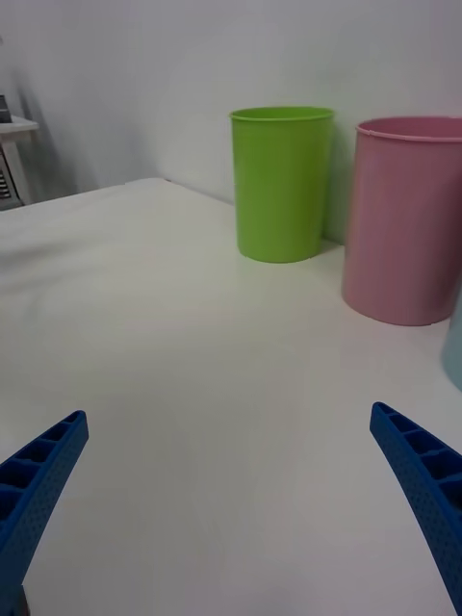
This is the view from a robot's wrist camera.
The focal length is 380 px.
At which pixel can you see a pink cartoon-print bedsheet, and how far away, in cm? not in the image
Depth reading at point column 415, row 536? approximately 26.9 cm
Find the pink bin. Give the pixel, then the depth in cm. column 404, row 231, 42.0 cm
